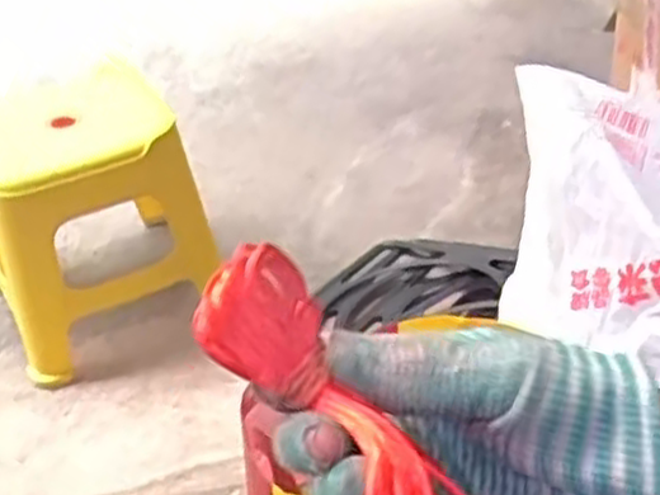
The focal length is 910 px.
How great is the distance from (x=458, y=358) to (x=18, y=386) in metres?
0.988

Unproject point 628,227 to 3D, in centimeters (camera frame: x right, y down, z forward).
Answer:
(26.2, -1.7, 79.4)

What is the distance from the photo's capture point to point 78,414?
1.083 m

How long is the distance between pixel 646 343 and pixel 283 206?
2.507 ft

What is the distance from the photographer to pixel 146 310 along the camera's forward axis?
47.33 inches

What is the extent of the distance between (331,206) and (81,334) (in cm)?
41.0

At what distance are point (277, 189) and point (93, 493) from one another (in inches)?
23.91

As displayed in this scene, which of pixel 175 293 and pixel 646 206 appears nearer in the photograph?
pixel 646 206

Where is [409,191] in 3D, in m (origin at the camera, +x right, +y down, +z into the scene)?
(0.115, -0.082, 1.326)

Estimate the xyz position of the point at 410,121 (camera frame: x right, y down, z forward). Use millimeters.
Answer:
(130, -203, 1467)

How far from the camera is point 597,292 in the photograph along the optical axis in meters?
0.814

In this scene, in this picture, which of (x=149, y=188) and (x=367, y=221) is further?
(x=367, y=221)

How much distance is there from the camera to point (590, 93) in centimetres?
86.3

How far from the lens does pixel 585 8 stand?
1683 millimetres

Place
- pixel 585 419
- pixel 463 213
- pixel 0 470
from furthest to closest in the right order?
pixel 463 213, pixel 0 470, pixel 585 419

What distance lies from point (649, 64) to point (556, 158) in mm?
493

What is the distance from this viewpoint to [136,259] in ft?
4.627

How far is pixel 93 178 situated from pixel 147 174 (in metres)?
0.062

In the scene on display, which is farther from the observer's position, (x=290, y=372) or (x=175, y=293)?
(x=175, y=293)

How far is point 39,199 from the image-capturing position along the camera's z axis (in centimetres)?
105.5

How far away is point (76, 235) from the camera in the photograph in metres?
1.380

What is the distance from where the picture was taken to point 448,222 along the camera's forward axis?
1.302m

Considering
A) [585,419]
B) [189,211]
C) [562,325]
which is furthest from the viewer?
[189,211]
